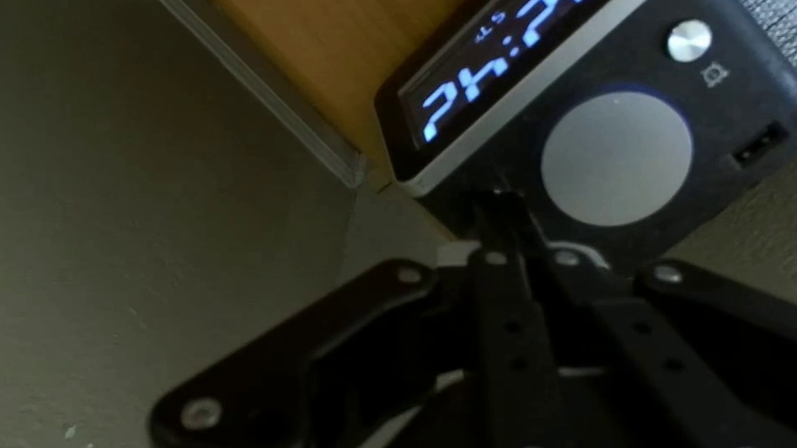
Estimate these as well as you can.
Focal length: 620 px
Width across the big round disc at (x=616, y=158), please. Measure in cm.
3.9
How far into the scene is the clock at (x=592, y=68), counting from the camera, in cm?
15.9
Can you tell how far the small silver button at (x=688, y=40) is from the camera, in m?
0.154
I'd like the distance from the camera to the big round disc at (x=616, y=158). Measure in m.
0.165
